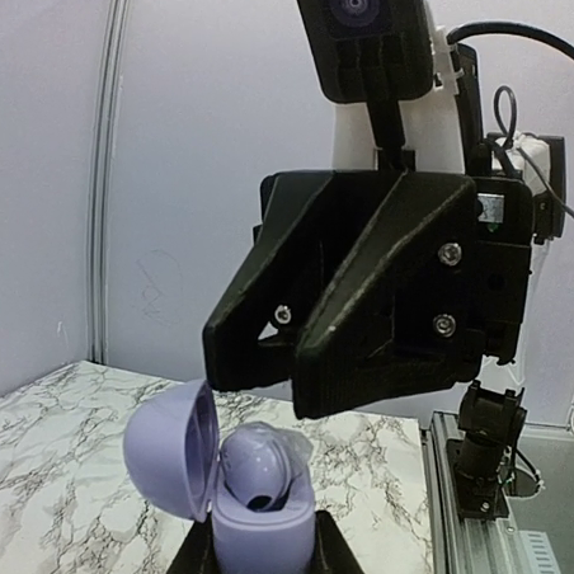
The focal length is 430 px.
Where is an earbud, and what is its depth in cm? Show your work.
Pixel: (257, 464)
Opposite edges: (224, 478), (289, 458)
Span in the image = sqrt((289 - 224)^2 + (478 - 458)^2) = 68 px
Actual span: about 1.3 cm
Depth = focal length * actual span / span in the image = 430 * 1.3 / 68 = 8.2 cm
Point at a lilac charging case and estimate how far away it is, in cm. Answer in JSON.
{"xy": [266, 549], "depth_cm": 6.8}
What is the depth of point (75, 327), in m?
0.87
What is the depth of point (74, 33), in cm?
69.1
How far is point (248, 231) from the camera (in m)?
0.79
